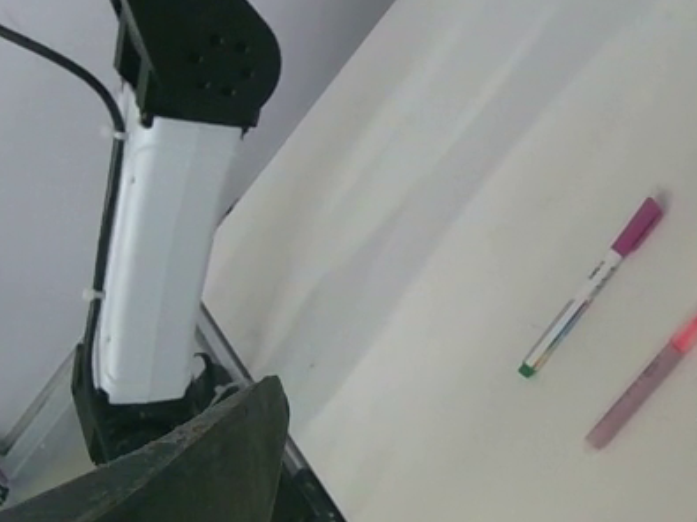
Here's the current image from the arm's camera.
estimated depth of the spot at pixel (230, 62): 405 millimeters.
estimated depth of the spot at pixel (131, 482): 98 millimeters.
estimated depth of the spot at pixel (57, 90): 755 millimeters.
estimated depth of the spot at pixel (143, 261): 464 millimeters.
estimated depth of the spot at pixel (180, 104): 408 millimeters.
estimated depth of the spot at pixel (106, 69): 760 millimeters.
